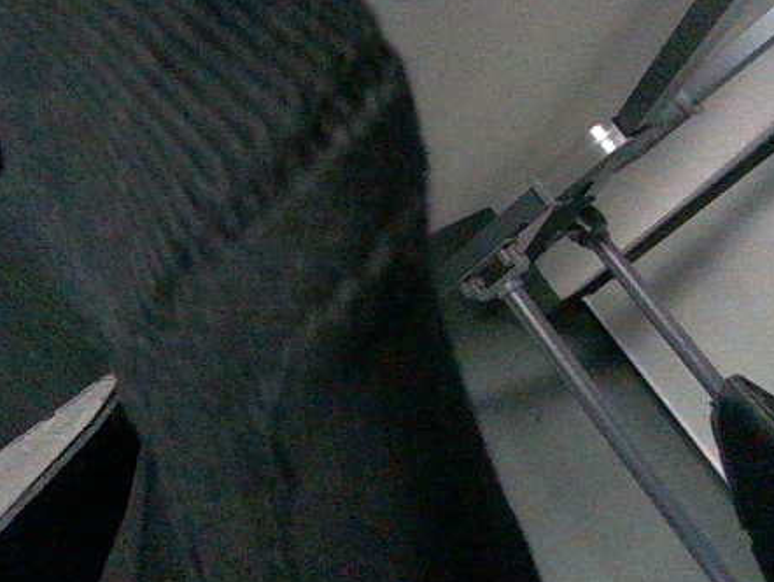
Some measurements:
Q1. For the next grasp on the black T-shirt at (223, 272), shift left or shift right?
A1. Left.

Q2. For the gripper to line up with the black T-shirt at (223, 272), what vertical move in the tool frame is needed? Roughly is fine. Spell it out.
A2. Four centimetres up.

